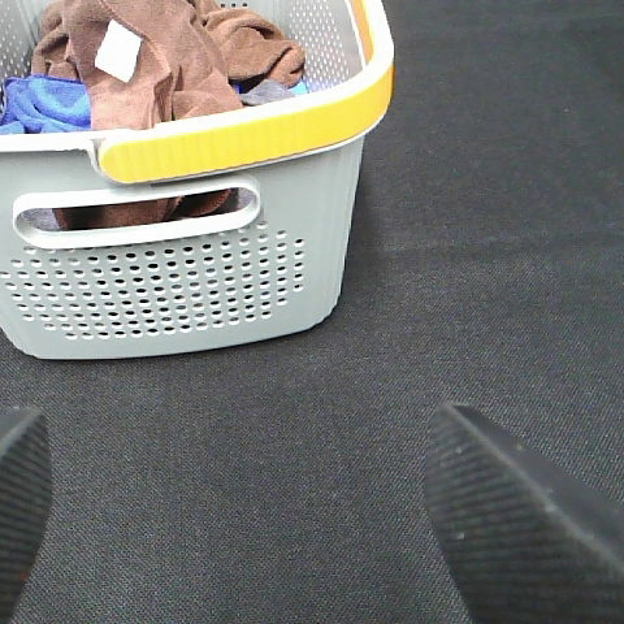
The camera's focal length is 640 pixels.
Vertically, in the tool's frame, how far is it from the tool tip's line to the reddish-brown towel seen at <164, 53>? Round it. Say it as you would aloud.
Up by six centimetres

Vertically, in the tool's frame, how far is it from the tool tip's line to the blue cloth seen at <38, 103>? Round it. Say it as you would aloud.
Up by three centimetres

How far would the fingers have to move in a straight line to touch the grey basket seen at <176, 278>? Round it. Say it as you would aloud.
Twenty-five centimetres

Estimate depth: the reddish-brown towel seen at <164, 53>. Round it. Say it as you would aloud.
Forty-seven centimetres

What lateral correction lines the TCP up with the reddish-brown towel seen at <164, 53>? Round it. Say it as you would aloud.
Left by five centimetres

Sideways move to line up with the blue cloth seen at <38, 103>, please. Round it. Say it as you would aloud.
Left by fourteen centimetres

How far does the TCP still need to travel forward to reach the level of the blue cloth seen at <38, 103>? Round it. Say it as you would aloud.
Forty centimetres

